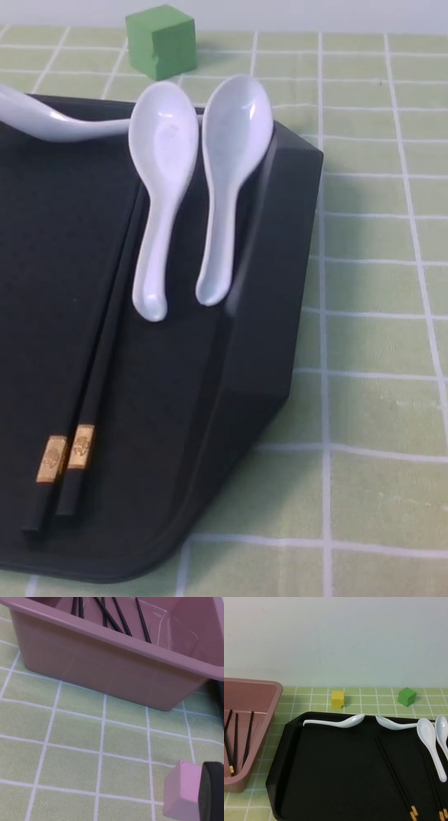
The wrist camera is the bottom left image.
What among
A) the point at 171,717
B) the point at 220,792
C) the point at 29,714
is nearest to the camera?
the point at 220,792

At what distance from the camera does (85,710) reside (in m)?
0.294

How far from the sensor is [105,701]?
0.310 metres

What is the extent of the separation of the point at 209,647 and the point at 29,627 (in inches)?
7.34

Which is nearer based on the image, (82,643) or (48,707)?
(82,643)

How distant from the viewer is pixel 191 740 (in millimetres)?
309

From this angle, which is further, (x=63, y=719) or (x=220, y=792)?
(x=63, y=719)

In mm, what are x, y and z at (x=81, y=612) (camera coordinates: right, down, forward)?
(-42, -132, 391)

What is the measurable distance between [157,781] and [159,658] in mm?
115

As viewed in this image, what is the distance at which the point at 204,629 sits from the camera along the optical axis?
13.27 inches

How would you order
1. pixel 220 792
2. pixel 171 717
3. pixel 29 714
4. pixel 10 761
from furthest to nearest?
1. pixel 171 717
2. pixel 29 714
3. pixel 10 761
4. pixel 220 792

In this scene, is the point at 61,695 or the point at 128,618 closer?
the point at 61,695

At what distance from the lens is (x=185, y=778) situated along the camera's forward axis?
0.696 feet

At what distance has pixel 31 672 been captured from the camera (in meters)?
0.307

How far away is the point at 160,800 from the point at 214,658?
0.506 ft

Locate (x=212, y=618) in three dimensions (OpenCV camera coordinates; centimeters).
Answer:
(11.8, -10.7, 32.5)

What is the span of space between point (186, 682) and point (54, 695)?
13.4 centimetres

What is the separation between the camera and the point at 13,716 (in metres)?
0.266

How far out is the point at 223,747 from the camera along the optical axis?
317 millimetres

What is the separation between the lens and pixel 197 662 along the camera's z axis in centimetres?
23.9

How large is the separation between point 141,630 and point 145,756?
218mm

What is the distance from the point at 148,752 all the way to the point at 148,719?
44 millimetres

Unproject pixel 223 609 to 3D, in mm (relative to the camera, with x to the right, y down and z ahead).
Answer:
(132, -118, 328)
